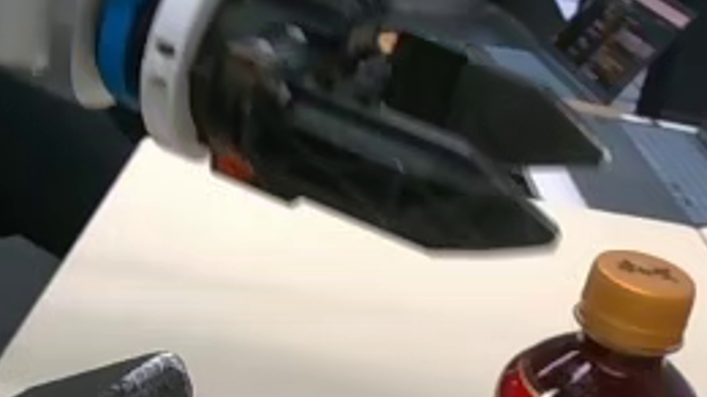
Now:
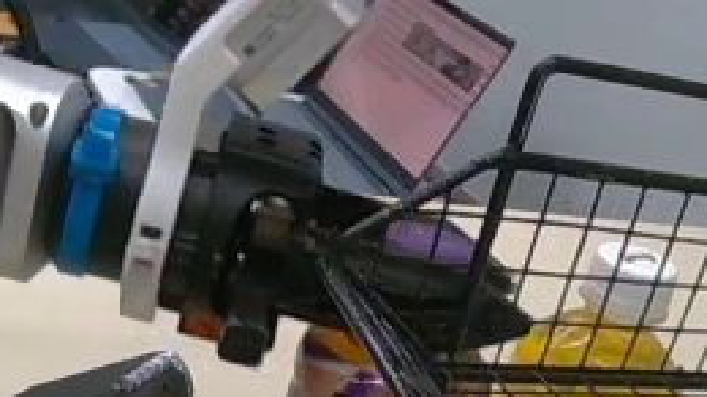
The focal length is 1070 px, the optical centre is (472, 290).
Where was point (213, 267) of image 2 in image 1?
moved
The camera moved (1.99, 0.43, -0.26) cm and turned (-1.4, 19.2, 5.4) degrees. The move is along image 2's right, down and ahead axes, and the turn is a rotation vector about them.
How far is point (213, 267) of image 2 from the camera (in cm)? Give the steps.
Match in image 1: it moved, so can't triangulate
Depth by eye ~ 30.8 cm
